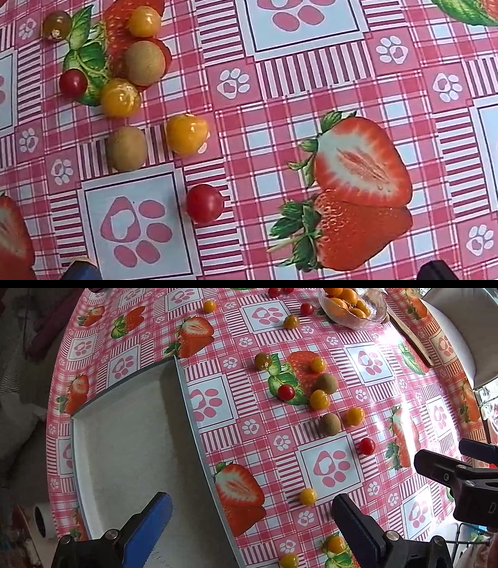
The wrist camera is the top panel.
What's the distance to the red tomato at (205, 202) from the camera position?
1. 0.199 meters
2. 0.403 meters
1
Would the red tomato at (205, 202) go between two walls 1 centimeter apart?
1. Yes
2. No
2
